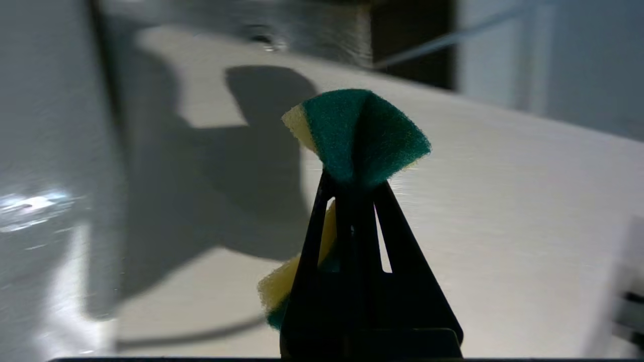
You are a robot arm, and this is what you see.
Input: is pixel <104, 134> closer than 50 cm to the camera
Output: yes
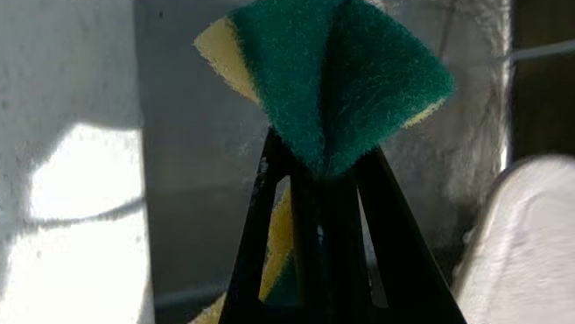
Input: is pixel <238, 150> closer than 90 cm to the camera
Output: yes
